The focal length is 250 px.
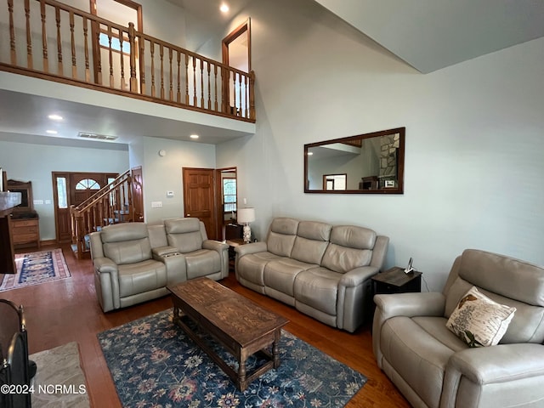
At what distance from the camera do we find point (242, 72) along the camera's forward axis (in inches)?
189

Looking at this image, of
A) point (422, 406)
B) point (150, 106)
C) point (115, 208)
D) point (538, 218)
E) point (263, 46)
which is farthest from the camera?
point (115, 208)

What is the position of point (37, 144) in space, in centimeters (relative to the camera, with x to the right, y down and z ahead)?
(-607, -153, 645)

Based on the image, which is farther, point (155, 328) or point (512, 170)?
point (155, 328)

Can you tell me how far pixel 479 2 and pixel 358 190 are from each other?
211 centimetres

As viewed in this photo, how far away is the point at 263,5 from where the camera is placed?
14.9 ft

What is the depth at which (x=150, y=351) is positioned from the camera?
93.0 inches

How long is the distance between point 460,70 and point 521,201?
141 cm

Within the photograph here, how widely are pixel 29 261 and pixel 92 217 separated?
139cm

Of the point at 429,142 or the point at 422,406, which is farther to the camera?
the point at 429,142

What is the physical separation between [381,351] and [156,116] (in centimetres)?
391

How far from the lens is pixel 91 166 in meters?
7.26

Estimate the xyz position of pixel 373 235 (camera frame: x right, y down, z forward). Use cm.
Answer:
(126, 39, 308)

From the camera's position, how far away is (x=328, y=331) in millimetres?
2723

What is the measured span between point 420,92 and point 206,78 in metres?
4.52

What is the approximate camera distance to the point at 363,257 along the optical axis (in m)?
3.03

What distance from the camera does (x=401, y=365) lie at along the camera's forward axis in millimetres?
1744

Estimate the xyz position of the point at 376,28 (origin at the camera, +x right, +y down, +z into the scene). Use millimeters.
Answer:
(897, -1511, 2141)

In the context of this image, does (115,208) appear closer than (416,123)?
No

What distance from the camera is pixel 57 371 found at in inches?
83.2

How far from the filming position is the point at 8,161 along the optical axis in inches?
242

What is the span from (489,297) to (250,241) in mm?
3518

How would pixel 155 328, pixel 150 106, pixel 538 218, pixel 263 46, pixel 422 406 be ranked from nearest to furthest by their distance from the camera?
pixel 422 406 < pixel 538 218 < pixel 155 328 < pixel 150 106 < pixel 263 46
